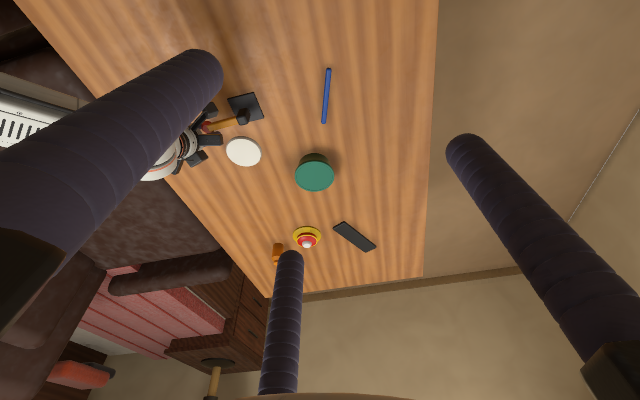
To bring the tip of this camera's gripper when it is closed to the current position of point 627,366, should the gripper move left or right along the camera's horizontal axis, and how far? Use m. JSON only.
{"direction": "right", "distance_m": 0.055}

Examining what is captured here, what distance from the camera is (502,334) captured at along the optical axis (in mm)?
2526

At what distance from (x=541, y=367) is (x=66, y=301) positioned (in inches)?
131.47

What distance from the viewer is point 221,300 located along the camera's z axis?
2.252 metres

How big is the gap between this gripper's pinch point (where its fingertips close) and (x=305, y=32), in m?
0.553

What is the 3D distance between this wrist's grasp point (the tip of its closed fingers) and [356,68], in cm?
57.5

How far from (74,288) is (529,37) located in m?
2.552

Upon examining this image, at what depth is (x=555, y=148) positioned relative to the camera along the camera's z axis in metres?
1.840

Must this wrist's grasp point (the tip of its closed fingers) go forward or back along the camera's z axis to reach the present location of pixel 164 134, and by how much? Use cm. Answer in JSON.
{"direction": "back", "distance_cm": 7.6}

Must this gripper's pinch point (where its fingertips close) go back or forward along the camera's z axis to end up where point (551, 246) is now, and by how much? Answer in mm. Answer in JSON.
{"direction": "back", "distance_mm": 68}

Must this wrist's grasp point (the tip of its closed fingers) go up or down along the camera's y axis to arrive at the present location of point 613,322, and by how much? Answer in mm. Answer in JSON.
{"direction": "down", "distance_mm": 40}

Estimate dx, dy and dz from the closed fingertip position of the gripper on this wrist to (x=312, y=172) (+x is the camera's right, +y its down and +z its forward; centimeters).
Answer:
(-2.2, -6.3, 63.7)

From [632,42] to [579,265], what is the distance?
216.5 cm

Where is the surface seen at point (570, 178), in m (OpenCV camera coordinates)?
(1.852, -0.159, 2.037)

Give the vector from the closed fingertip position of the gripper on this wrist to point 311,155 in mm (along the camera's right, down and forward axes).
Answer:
(-25, -111, 642)

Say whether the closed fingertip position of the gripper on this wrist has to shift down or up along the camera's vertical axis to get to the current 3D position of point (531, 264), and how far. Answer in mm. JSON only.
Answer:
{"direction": "down", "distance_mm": 32}

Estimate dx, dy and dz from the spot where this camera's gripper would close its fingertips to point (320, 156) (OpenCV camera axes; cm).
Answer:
(0.1, -10.9, 64.3)

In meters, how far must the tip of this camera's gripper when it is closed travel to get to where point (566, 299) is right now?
0.102

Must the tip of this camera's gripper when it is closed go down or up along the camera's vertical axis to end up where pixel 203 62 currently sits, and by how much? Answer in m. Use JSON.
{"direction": "up", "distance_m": 0.031}

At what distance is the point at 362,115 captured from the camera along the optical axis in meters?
0.716
